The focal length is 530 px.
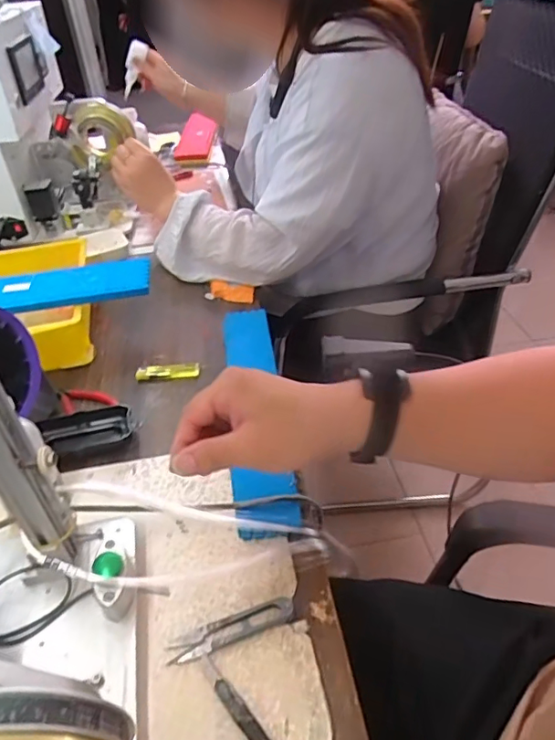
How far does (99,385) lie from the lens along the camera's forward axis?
65.8cm

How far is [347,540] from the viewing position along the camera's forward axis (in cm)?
122.2

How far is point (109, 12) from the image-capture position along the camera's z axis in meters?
1.891

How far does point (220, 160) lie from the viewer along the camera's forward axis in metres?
1.252

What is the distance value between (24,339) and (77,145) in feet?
1.563

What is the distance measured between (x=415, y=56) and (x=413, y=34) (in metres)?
0.029

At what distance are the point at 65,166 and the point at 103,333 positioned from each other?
16.15 inches

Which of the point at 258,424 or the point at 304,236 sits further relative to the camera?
the point at 304,236

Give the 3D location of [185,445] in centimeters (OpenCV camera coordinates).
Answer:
(-7.0, 5.6, 39.6)

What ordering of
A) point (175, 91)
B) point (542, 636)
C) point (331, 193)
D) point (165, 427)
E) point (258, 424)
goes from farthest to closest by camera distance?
point (175, 91) > point (331, 193) > point (165, 427) > point (542, 636) > point (258, 424)

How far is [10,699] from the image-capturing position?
8.27 inches

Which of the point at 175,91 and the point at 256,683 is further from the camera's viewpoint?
the point at 175,91

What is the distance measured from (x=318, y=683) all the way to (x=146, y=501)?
0.205 metres

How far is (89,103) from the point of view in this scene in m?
0.867

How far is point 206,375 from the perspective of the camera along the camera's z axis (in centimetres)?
66.4

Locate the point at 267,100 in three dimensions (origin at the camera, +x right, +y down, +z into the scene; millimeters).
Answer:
(-19, -440, 860)

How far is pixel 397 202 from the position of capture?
84.9 centimetres

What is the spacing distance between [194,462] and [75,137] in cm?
71.6

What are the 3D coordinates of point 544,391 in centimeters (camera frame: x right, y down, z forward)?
(19.4, 1.5, 39.6)

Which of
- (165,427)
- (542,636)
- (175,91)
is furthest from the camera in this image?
(175,91)

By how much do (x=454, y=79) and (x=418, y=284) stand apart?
3.921 ft

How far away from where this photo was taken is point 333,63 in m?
0.680

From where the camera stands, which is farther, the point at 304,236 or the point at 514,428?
the point at 304,236
